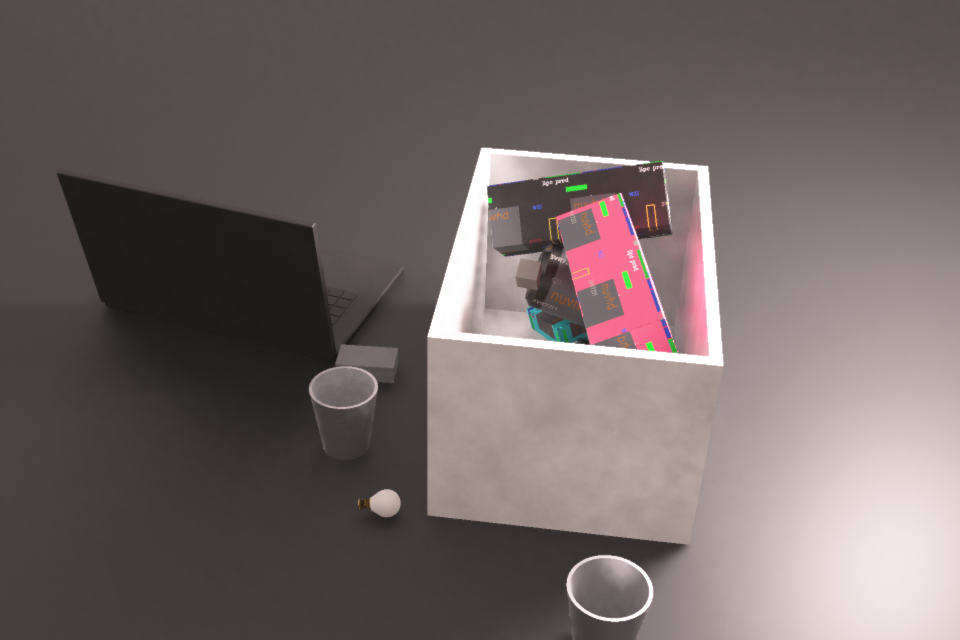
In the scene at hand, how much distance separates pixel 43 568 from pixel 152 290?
1.315 feet

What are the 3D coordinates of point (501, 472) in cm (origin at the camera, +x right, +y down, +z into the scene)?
(2.1, 14.6, 109.2)

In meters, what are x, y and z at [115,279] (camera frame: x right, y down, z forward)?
(-0.440, -0.049, 1.375)

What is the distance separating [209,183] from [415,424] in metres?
0.635

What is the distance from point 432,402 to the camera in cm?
105.4

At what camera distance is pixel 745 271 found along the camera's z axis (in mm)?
1530

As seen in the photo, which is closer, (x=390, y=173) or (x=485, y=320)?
(x=485, y=320)

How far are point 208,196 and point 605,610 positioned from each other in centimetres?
92.7

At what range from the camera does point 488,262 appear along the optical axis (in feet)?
4.580

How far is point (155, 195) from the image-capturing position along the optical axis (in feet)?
4.096

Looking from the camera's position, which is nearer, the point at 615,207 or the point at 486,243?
the point at 615,207

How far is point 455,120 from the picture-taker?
6.209 ft

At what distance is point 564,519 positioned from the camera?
43.96 inches

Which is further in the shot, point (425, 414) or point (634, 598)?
point (425, 414)

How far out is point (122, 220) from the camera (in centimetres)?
129.6

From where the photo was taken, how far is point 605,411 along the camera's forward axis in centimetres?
103.4

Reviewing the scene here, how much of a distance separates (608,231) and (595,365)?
7.15 inches
